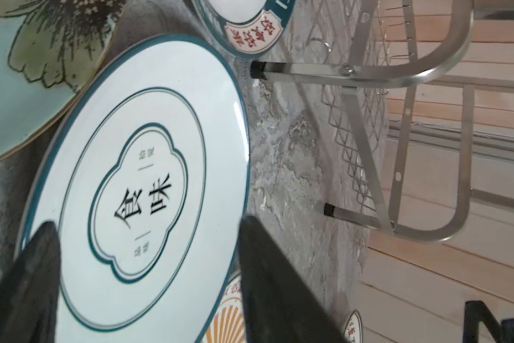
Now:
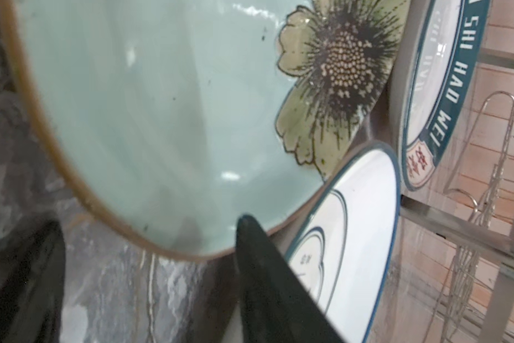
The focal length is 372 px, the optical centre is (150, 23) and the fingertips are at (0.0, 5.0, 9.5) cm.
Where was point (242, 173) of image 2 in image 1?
out of view
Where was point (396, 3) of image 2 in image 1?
out of view
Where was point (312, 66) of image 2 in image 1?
out of view
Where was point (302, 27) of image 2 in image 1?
out of view
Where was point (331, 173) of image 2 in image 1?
[86, 82]
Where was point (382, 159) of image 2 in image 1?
[178, 47]
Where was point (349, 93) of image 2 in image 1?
[97, 7]
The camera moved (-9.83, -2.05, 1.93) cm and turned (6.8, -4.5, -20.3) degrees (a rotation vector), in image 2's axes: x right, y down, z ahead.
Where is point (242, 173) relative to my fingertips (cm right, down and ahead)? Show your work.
Match in image 1: out of view, so can't triangulate
Estimated depth ≈ 12.4 cm
Right of the camera ≈ 3.0 cm
Down from the camera ≈ 4.7 cm
From the fingertips = (right, down, depth) − fingertips = (3.0, 4.7, 12.4) − (0.0, 5.0, 9.5) = (3.0, -0.3, 2.9) cm
If I closed now, would that point be between the fingertips? no
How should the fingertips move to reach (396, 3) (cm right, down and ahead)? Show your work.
Match in image 1: out of view, so can't triangulate
Estimated depth ≈ 17.1 cm
Right of the camera = (x − centre x) × depth / focal length = (396 − 150) × 17.1 / 372 = 11.3 cm
Down from the camera = (y − centre y) × depth / focal length = (3 − 23) × 17.1 / 372 = -0.9 cm
From the fingertips = (right, down, depth) − fingertips = (11.3, -0.9, 17.1) − (0.0, 5.0, 9.5) = (11.3, -5.9, 7.6) cm
If I closed now, would that point be between the fingertips? no
